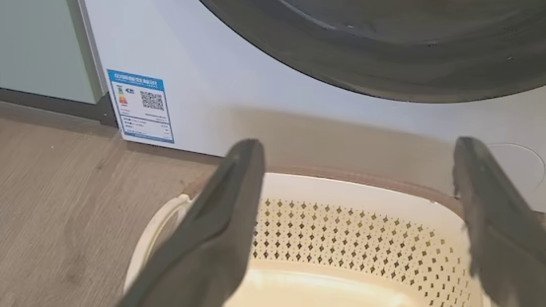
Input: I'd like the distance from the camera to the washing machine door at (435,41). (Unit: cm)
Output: 41.8 centimetres
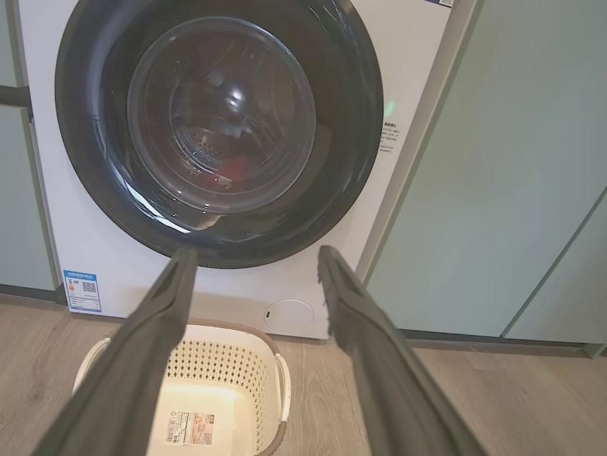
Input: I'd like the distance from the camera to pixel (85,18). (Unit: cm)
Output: 35.6 centimetres
